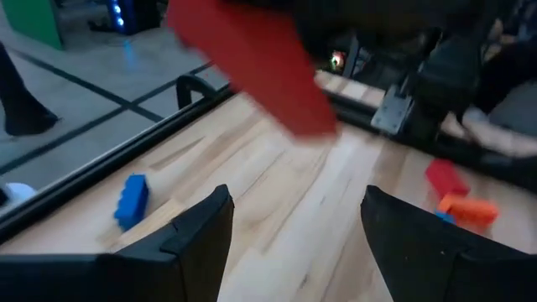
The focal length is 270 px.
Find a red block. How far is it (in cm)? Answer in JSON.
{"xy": [445, 179], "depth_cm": 39.2}
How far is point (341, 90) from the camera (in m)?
0.64
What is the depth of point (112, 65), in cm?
246.5
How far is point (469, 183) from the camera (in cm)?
43.8
